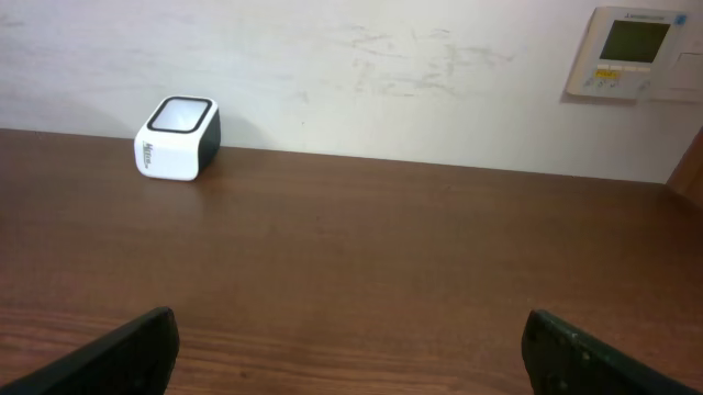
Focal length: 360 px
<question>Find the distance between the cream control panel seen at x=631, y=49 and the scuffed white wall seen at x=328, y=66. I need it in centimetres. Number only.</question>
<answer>45.4</answer>
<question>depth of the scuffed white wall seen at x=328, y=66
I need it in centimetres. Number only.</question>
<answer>56.4</answer>
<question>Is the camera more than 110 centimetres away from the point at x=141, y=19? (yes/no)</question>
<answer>no</answer>
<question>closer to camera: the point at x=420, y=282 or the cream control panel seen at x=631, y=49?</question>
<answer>point at x=420, y=282</answer>
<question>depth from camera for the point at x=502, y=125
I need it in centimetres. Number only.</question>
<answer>60.1</answer>
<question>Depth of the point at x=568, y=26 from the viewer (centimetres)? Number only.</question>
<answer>52.2</answer>
